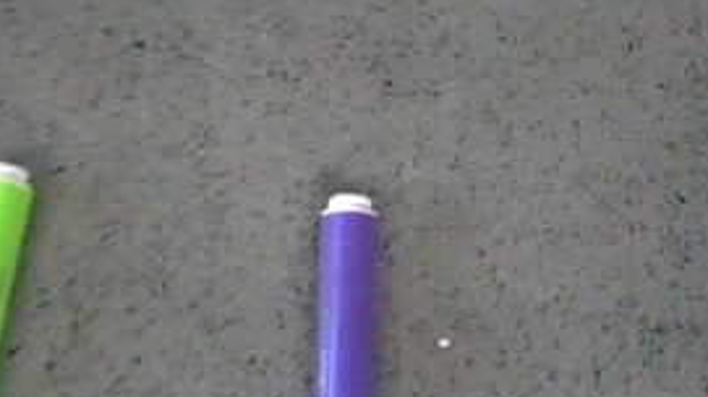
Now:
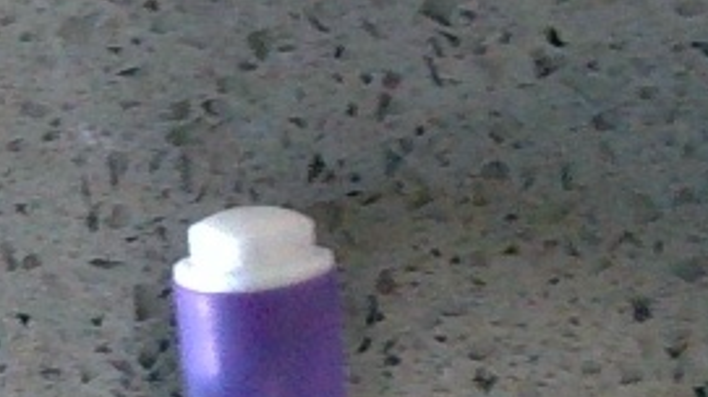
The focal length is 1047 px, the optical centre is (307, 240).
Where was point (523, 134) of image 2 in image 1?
[445, 183]
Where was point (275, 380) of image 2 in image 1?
[360, 241]
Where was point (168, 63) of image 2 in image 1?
[328, 146]
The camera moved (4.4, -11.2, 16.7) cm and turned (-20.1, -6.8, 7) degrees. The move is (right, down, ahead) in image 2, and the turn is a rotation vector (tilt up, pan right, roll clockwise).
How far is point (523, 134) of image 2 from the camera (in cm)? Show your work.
Same point in image 1: (445, 183)
Lens distortion: small
Corrected for the turn = (445, 183) rotated by (20.1, 6.8, -7) degrees = (560, -242)
Shift in y = -242 - 134 = -376 px
Pixels from centre = -242 - 240 = -482 px
Depth = (focal length × move down - pixels from centre × move ahead) / shift = (1047 × (-11.2) - (-482) × 16.7) / (-376) = (-11726.4 - (-8049.4)) / (-376) = -3677 / (-376) = 9.8 cm
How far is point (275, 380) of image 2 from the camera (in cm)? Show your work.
Same point in image 1: (360, 241)
Lens distortion: small
Corrected for the turn = (360, 241) rotated by (20.1, 6.8, -7) degrees = (471, -160)
Shift in y = -160 - 380 = -540 px
Pixels from centre = -160 - 240 = -400 px
Depth = (focal length × move down - pixels from centre × move ahead) / shift = (1047 × (-11.2) - (-400) × 16.7) / (-540) = (-11726.4 - (-6680)) / (-540) = -5046.4 / (-540) = 9.3 cm
